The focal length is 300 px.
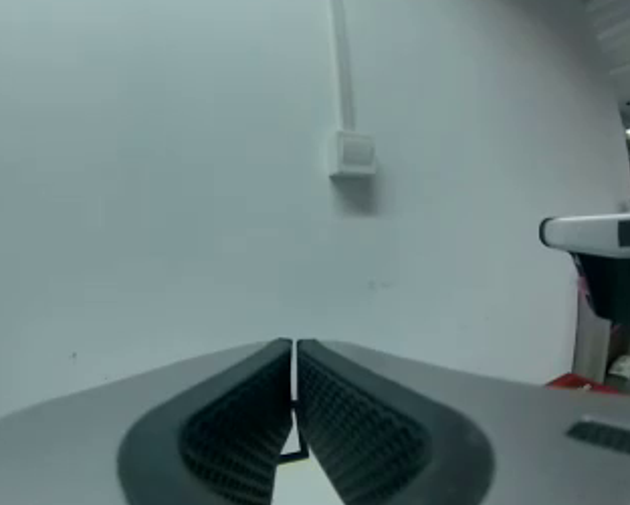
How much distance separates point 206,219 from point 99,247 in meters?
0.19

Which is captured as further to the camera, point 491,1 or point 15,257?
point 491,1

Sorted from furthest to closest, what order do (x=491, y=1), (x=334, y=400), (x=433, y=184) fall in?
1. (x=491, y=1)
2. (x=433, y=184)
3. (x=334, y=400)

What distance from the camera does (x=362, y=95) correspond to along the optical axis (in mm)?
618

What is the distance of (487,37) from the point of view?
80.7cm

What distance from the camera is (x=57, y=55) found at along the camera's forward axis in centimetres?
37.2

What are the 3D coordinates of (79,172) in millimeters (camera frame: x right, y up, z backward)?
(-398, 122, -417)

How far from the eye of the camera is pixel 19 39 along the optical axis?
1.092 feet

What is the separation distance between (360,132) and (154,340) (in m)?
0.57

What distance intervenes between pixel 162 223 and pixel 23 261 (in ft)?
0.84

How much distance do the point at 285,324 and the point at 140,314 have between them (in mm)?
259

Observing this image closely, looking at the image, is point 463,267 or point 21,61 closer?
point 21,61

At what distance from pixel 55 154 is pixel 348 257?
1.901 ft

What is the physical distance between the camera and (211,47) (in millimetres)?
485

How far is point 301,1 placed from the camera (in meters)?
0.55

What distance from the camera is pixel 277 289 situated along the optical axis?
1.852ft

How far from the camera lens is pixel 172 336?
497mm

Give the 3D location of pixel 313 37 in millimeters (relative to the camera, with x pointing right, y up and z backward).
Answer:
(6, 469, -566)

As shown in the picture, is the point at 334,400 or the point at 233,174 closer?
the point at 334,400

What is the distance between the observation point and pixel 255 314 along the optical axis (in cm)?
55.1

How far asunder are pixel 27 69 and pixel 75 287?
1.374 feet

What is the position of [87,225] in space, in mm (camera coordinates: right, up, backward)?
(-378, 33, -431)

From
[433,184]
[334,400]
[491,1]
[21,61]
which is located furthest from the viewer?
[491,1]
